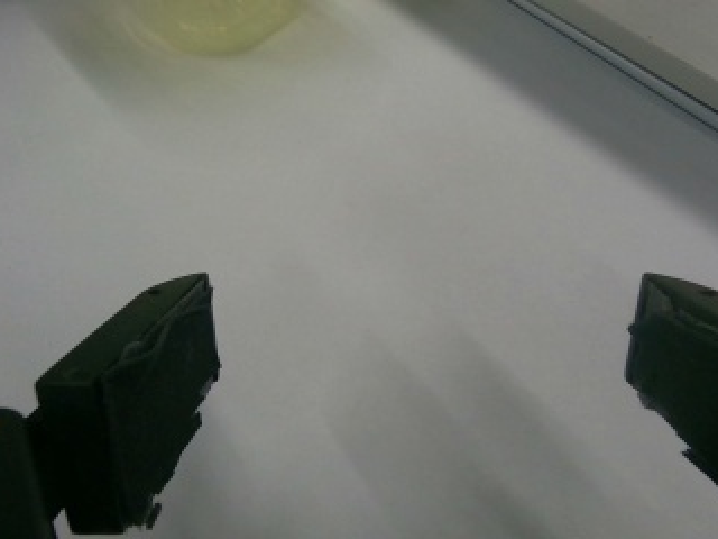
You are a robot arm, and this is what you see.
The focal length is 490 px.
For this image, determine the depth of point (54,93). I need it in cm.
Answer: about 19.6 cm
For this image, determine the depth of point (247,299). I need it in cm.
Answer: about 15.1 cm
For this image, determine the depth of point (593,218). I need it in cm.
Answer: about 16.1 cm
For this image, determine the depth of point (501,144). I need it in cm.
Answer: about 17.7 cm
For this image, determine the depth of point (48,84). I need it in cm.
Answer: about 19.9 cm
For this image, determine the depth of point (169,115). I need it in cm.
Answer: about 18.9 cm
